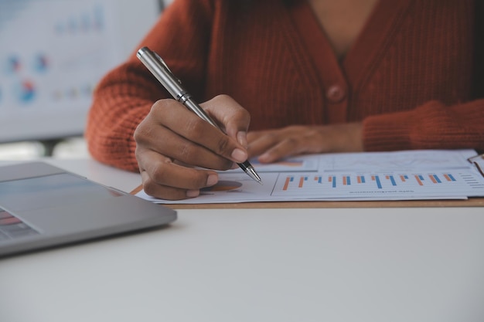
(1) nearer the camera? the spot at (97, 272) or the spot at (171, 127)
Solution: The spot at (97, 272)
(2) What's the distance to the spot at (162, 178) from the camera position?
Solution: 0.615 m
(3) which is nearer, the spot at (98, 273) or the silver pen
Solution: The spot at (98, 273)
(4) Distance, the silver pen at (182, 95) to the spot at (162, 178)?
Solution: 0.067 m
